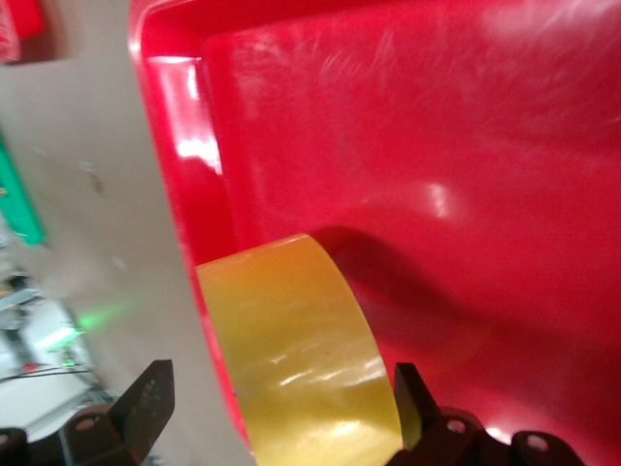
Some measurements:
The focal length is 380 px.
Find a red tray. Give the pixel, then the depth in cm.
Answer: x=438, y=146, 12.9 cm
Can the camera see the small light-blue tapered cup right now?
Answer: No.
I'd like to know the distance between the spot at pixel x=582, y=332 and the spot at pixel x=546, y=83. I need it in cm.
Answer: 7.8
